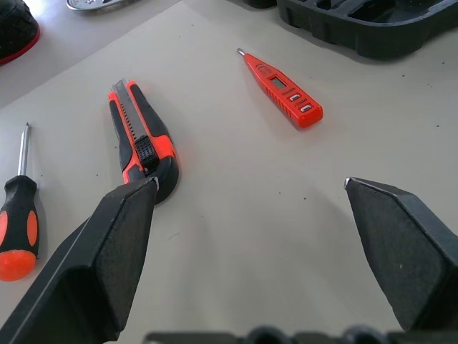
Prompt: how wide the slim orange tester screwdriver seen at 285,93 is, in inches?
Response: about 0.6 inches

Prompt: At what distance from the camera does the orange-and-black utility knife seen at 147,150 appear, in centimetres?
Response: about 16.7 centimetres

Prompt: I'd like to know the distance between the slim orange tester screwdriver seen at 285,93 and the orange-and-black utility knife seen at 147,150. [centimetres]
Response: about 9.0 centimetres

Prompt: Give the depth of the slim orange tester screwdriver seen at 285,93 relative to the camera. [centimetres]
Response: about 17.0 centimetres

